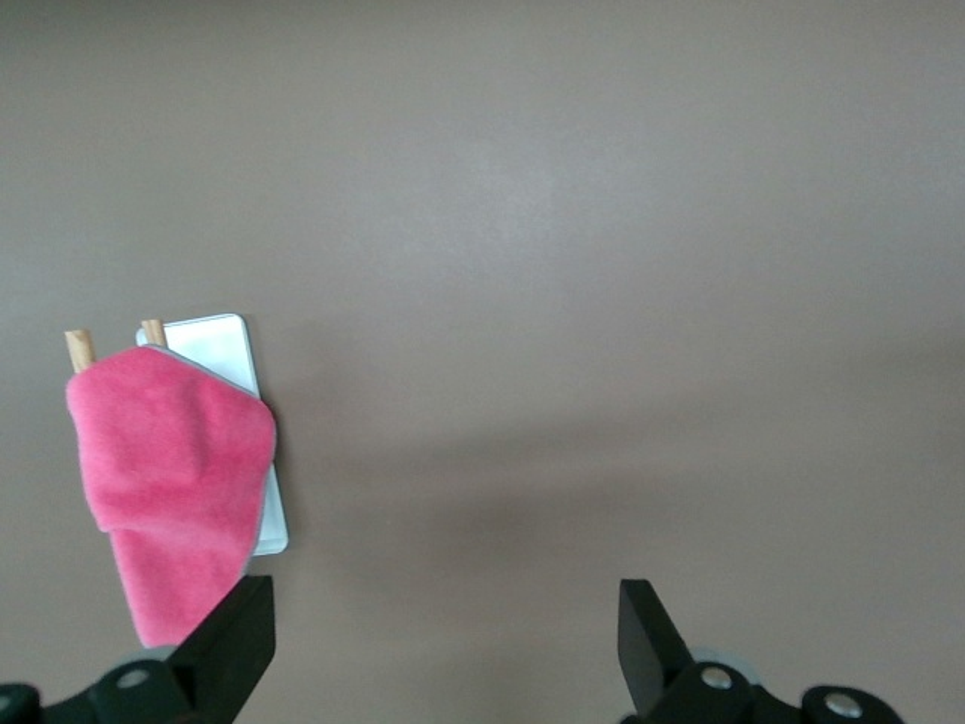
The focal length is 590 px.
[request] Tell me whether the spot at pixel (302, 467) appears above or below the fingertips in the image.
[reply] above
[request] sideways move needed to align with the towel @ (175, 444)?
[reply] left 237 mm
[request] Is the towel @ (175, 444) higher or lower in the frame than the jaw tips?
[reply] higher
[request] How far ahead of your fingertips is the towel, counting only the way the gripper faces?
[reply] about 294 mm
